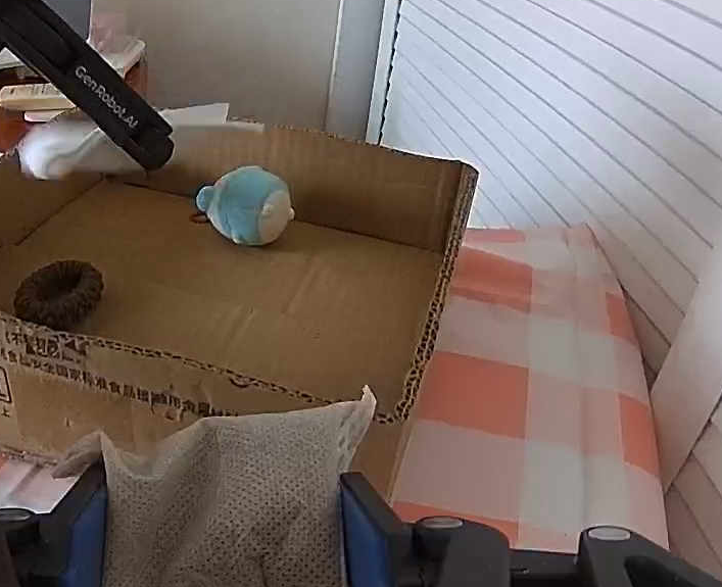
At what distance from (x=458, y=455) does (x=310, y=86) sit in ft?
2.731

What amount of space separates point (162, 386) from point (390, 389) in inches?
4.95

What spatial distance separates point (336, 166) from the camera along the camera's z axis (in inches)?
18.03

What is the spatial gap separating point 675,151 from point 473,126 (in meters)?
0.324

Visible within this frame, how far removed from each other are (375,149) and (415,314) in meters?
0.107

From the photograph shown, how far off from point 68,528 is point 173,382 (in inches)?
5.68

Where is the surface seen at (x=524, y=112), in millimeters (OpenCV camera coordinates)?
(148, -159, 655)

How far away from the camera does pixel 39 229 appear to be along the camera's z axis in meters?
0.424

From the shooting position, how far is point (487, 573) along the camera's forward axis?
8.9cm

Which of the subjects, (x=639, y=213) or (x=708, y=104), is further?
(x=639, y=213)

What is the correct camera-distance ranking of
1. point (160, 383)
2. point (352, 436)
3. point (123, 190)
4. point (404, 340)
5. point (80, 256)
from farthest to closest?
point (123, 190), point (80, 256), point (404, 340), point (160, 383), point (352, 436)

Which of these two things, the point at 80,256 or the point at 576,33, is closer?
the point at 80,256

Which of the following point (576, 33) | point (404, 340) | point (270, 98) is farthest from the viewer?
point (270, 98)

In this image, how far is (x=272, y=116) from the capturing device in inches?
42.92

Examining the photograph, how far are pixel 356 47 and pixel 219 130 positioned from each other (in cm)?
63.0

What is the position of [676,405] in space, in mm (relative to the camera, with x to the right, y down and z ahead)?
(178, 60, 396)

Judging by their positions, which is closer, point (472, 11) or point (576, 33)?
point (576, 33)

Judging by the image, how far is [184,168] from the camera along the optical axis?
476 mm

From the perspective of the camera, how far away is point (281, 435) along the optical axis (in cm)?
14.7

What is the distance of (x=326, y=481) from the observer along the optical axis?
14.0cm

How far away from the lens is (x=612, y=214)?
0.529 m

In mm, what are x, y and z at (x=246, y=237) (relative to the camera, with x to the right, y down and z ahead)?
(-64, -32, 426)

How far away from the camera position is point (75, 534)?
10.7 centimetres
